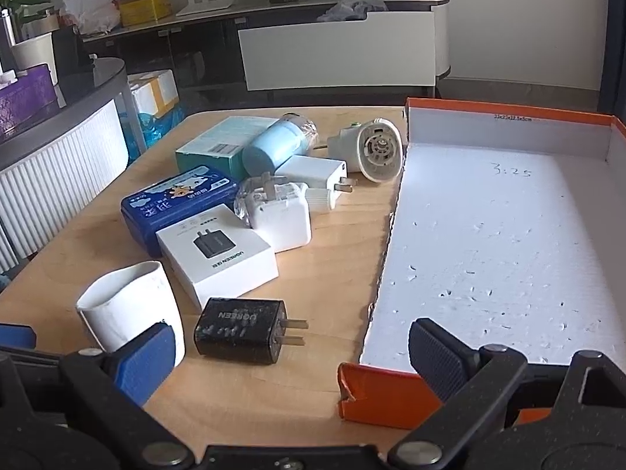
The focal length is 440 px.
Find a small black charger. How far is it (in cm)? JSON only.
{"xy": [235, 328], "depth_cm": 21.6}
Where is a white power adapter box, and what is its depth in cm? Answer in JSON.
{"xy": [218, 257], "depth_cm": 25.8}
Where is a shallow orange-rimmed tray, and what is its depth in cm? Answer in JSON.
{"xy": [540, 233], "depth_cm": 28.3}
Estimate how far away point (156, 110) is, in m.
1.358
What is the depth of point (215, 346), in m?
0.214
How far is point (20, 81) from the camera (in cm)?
51.0
